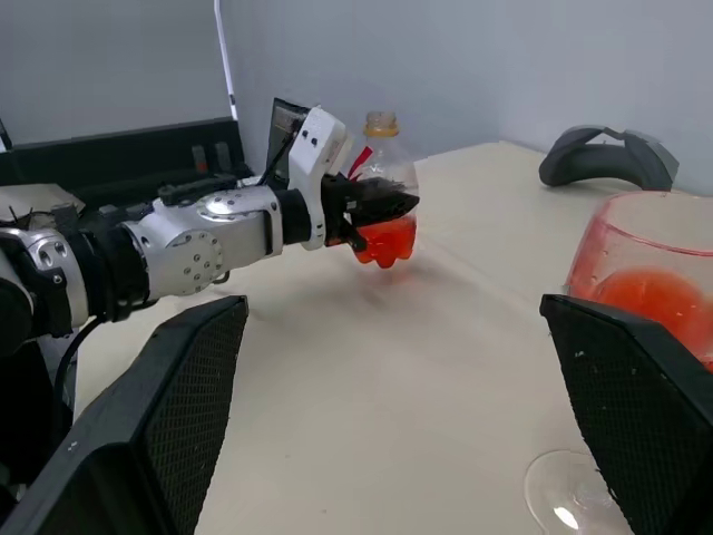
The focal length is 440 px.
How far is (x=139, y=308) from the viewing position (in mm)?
324

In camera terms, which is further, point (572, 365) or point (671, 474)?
point (572, 365)

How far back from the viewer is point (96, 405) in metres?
0.061

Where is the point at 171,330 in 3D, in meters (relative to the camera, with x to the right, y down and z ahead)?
(-0.032, 0.011, 0.077)

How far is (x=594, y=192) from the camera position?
2.234 feet

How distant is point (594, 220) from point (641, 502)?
0.162 m

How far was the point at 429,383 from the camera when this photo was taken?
13.86 inches

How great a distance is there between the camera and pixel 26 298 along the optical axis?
0.842 ft

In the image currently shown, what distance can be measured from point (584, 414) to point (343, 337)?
325 mm

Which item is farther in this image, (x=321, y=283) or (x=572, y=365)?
(x=321, y=283)

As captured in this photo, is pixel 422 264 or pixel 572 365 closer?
pixel 572 365

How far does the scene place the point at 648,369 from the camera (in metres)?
0.067

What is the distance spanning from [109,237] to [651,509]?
0.320 metres

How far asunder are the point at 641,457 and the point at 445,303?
38.1 centimetres

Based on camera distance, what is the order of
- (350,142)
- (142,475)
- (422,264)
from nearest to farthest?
(142,475), (350,142), (422,264)

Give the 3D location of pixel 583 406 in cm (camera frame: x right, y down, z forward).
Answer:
(4.5, 2.7, 8.6)

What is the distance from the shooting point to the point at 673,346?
0.229 ft

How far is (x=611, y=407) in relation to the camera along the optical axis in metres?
0.077

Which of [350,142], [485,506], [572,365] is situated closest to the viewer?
[572,365]

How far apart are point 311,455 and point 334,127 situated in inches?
9.71

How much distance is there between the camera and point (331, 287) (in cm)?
47.9

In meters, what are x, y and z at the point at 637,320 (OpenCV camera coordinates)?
(0.050, 0.009, 0.077)
